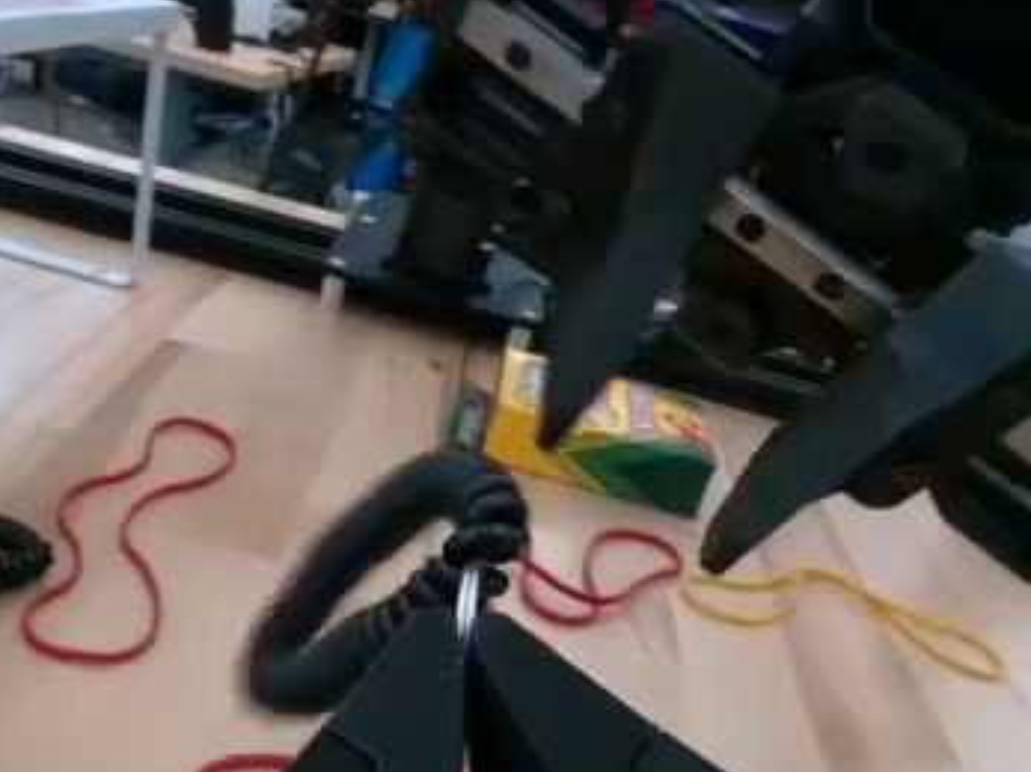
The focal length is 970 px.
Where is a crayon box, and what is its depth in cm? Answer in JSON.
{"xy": [637, 455], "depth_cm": 40.8}
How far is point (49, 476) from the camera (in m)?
0.332
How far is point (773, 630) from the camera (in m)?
0.352
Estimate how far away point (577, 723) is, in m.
0.076
